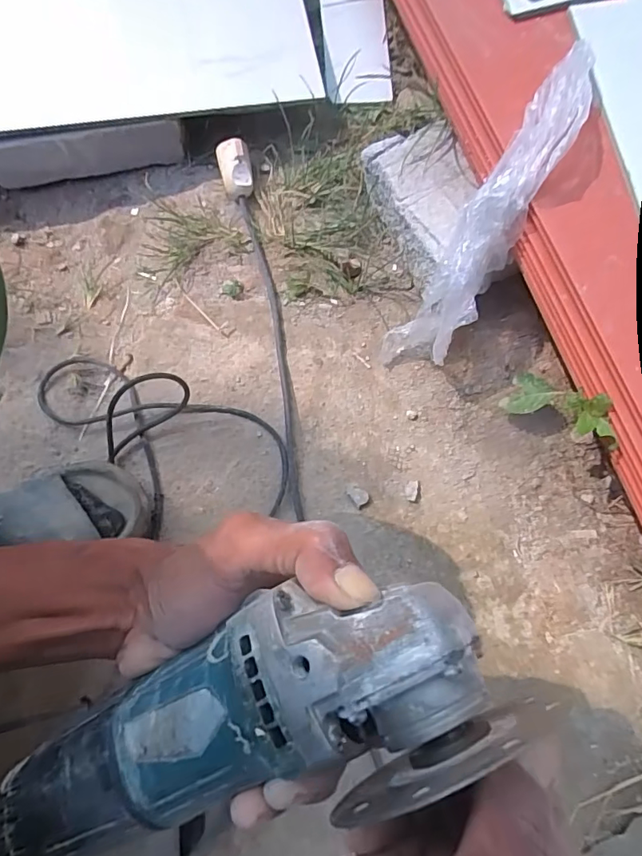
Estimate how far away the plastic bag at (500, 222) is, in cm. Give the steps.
Opposite edges: (584, 44), (392, 361)
Real size ≈ 39.0 cm
Size in pixels = √((584 - 392)² + (361 - 44)²) = 371 px
Focal length ≈ 500 px
Distance from the camera = focal length · real size / size in pixels = 500 · 39.0 / 371 = 52.6 cm
